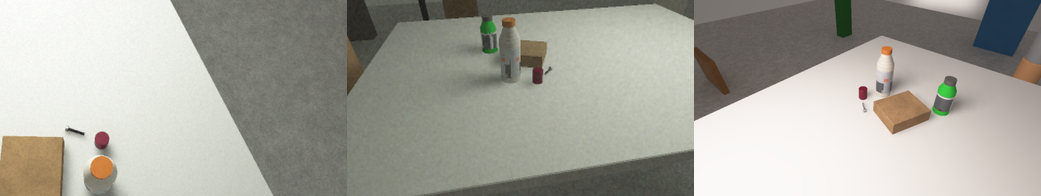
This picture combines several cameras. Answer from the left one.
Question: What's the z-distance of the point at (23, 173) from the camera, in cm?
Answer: roughly 45.2 centimetres

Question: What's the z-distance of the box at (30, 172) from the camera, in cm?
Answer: roughly 45.6 centimetres

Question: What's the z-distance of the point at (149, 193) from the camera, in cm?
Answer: roughly 53.1 centimetres

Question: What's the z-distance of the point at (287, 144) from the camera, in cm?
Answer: roughly 170.3 centimetres

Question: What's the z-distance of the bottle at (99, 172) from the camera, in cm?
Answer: roughly 37.8 centimetres

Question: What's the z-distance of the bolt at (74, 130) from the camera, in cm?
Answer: roughly 52.9 centimetres

